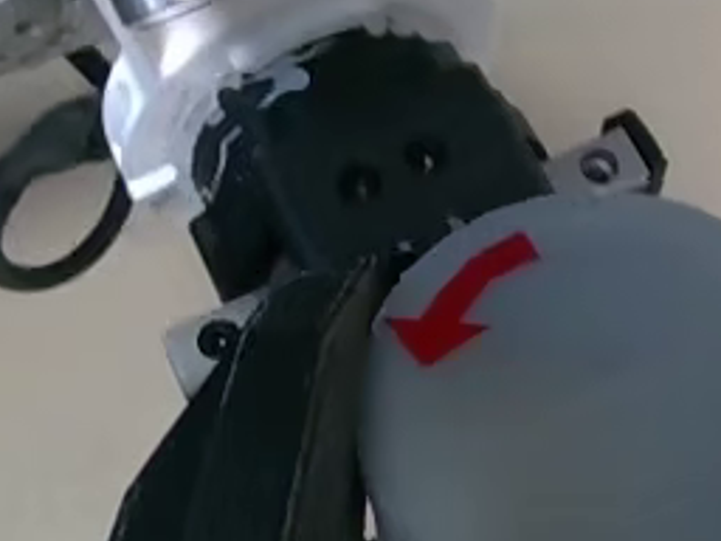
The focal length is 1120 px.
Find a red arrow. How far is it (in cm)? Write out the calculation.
Pixel: (463, 294)
Edges: (407, 349), (536, 248)
Apparent span = sqrt((536 - 407)^2 + (349 - 248)^2) = 164 px
Real span ≈ 1.9 cm
Depth = focal length * real span / apparent span = 1120 * 1.9 / 164 = 13.0 cm
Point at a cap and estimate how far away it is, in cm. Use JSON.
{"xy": [598, 378], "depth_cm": 11.1}
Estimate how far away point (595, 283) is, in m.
0.124
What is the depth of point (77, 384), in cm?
35.9
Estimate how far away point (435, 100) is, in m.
0.164
